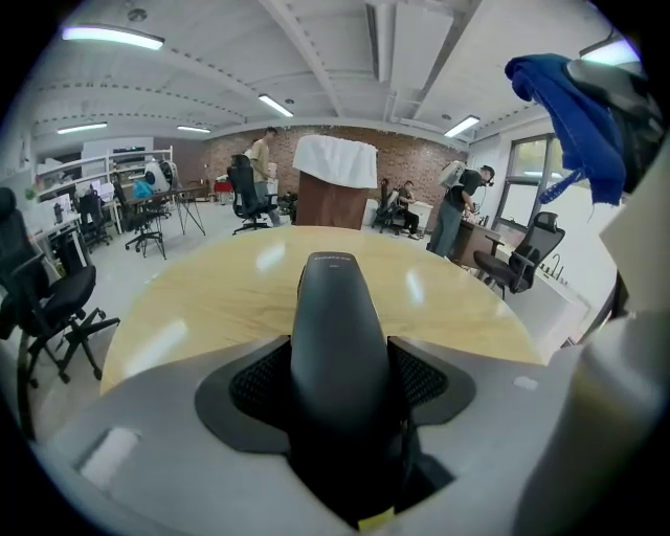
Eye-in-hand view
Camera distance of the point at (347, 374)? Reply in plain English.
The camera sees the point at (347, 374) at a depth of 0.081 meters.
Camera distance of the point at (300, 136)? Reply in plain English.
The camera sees the point at (300, 136) at a depth of 3.424 meters.
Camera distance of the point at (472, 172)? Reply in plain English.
The camera sees the point at (472, 172) at a depth of 1.341 meters.
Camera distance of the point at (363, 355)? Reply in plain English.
The camera sees the point at (363, 355) at a depth of 0.092 meters.
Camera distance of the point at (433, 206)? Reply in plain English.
The camera sees the point at (433, 206) at a depth of 3.589 meters.
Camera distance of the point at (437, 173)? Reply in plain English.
The camera sees the point at (437, 173) at a depth of 3.241 meters.
